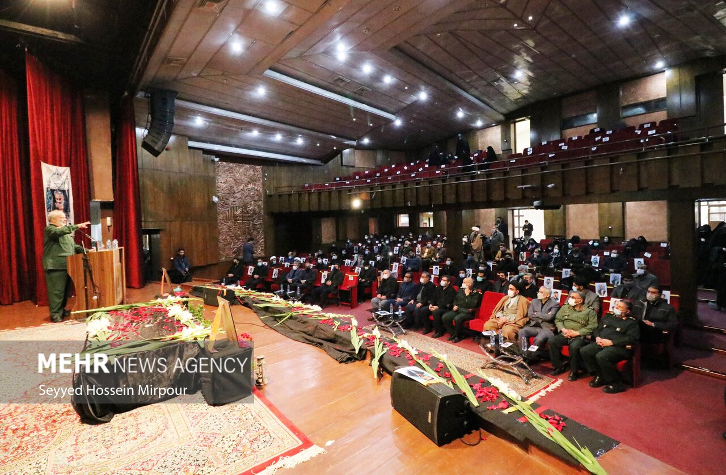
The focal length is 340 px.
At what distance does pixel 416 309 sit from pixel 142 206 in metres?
9.13

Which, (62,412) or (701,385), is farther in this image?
(701,385)

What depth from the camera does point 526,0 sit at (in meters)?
7.14

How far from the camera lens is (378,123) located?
13.0 m

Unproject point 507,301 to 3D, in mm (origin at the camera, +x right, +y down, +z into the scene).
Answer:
(2291, 1013, 5438)

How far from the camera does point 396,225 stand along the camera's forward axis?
20.8 m

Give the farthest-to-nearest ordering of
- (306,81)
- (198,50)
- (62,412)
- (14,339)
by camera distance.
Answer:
1. (306,81)
2. (198,50)
3. (14,339)
4. (62,412)

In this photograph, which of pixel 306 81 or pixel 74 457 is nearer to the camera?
pixel 74 457

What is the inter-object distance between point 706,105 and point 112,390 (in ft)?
50.8

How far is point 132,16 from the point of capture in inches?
244

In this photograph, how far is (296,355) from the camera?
3766 millimetres

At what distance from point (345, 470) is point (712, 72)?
14.7 metres

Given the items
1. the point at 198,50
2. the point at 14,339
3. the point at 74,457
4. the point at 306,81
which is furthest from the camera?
the point at 306,81

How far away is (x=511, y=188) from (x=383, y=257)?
13.9 ft

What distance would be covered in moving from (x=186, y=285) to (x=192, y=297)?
254cm

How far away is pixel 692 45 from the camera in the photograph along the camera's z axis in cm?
953

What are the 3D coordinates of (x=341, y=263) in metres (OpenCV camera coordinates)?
(-0.73, 0.88, 11.85)

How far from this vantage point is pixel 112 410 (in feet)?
8.33

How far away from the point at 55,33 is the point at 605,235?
16077mm

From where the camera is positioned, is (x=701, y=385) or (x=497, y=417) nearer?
(x=497, y=417)

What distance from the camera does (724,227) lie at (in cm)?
767

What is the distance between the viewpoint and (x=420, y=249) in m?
12.3

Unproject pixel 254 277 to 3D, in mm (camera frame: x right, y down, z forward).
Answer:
(-3123, 1158, 9891)
